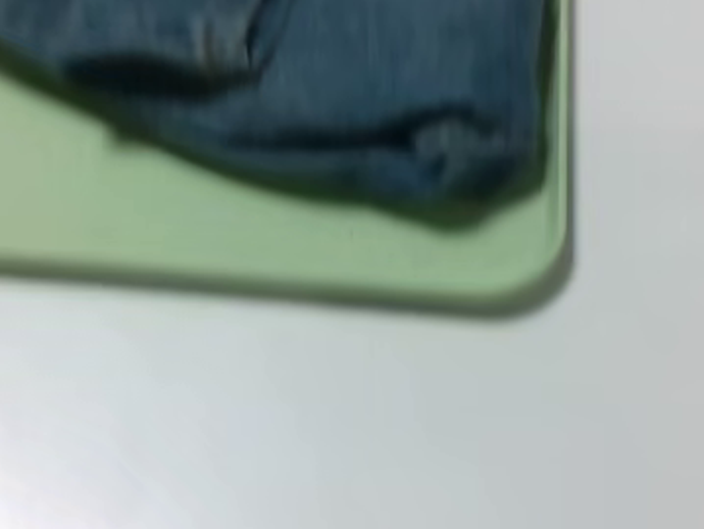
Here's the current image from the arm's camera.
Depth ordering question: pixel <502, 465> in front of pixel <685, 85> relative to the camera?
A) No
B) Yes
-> B)
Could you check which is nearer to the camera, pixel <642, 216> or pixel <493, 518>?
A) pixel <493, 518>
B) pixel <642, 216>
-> A)
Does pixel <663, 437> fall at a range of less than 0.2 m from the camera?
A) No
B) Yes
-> A)
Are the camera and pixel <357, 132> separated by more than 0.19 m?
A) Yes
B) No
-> A)
